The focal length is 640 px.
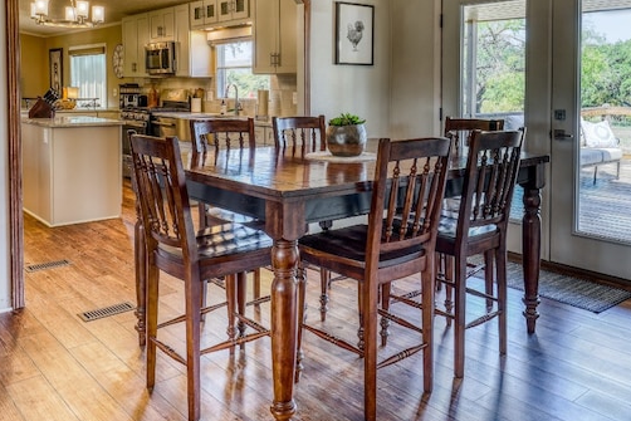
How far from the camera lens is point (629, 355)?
290 centimetres

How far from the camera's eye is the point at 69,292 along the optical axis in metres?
3.77

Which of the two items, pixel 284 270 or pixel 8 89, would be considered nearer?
pixel 284 270

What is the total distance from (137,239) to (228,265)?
0.79 metres

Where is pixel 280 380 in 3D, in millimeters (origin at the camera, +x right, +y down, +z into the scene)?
(-115, 567, 2144)

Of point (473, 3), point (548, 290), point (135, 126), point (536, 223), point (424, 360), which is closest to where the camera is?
point (424, 360)

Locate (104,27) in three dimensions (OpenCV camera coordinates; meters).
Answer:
(-3.24, -2.82, 9.83)

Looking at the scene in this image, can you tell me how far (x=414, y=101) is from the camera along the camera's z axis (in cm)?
510

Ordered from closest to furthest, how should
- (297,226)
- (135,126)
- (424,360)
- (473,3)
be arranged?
(297,226), (424,360), (473,3), (135,126)

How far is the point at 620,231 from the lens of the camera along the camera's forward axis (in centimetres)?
397

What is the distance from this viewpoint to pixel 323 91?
15.8 feet

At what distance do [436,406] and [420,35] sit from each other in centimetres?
332

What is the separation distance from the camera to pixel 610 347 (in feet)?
9.81

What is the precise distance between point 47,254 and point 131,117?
13.4 ft

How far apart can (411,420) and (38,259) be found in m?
3.18

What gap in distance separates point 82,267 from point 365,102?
246cm

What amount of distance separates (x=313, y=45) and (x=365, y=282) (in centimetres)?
286

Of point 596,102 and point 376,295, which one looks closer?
point 376,295

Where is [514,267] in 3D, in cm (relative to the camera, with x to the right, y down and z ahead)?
(134, 38, 431)

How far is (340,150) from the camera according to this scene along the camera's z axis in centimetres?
294

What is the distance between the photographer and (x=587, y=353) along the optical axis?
2.92m

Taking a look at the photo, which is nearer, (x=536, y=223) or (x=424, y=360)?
(x=424, y=360)

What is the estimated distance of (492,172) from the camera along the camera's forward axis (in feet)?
8.71
